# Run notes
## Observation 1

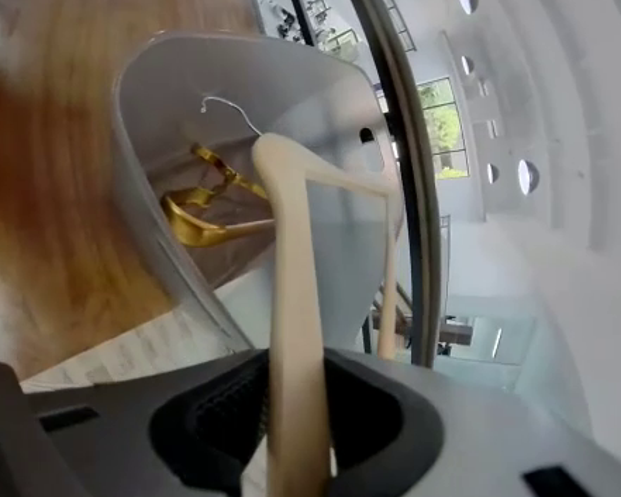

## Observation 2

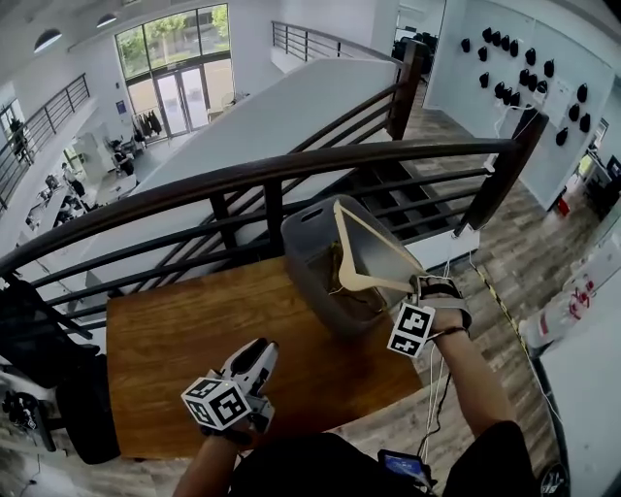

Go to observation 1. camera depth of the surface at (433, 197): 0.49 metres
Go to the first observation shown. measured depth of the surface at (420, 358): 0.61 metres
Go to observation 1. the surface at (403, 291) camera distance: 2.11 metres
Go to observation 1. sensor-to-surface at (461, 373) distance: 2.90 metres
